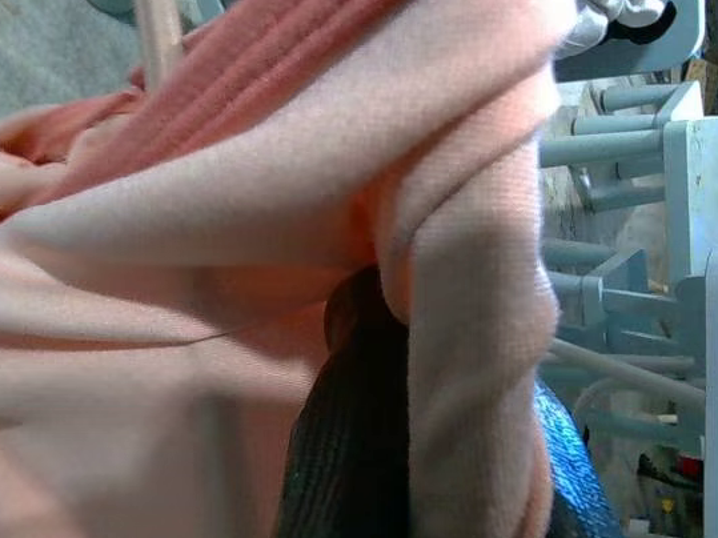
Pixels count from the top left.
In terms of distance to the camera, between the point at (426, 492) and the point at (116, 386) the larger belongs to the point at (116, 386).
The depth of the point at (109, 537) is 4.7 inches.
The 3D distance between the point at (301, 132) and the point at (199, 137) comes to 0.7 inches.
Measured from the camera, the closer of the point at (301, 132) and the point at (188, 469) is the point at (301, 132).
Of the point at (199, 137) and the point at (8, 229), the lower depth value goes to the point at (199, 137).
